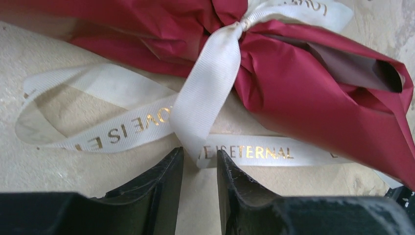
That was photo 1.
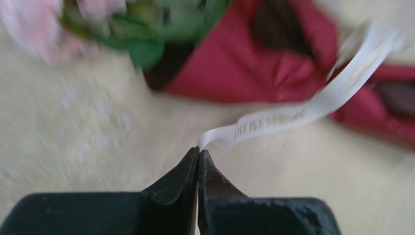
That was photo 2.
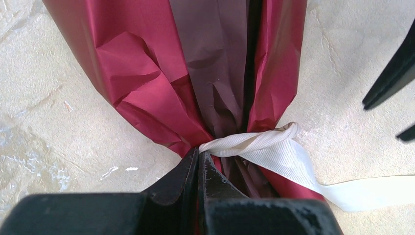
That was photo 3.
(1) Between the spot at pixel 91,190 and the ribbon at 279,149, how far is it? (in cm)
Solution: 15.4 centimeters
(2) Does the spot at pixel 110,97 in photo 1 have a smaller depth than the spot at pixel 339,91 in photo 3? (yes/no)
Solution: yes
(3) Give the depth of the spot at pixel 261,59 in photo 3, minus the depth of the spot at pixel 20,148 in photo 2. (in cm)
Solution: -7.1 centimeters
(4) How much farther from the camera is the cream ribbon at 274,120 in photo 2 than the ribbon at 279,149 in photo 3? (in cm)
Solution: 9.3 centimeters
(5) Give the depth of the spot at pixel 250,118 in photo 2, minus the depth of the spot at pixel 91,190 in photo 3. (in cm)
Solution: 4.9 centimeters
